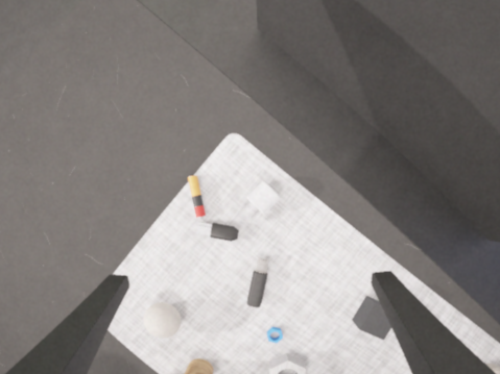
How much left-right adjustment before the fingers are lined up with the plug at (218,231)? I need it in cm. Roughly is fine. left: 4 cm
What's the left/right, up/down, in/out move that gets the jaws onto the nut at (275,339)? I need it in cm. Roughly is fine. right: 2 cm / down: 21 cm / forward: 19 cm
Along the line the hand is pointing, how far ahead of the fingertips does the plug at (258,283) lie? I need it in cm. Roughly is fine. about 21 cm
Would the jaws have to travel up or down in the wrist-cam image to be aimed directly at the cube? down
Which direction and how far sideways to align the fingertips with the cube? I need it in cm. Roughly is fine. right: 12 cm
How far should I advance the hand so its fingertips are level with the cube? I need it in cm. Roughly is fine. about 17 cm
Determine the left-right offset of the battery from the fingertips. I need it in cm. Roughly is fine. left: 6 cm
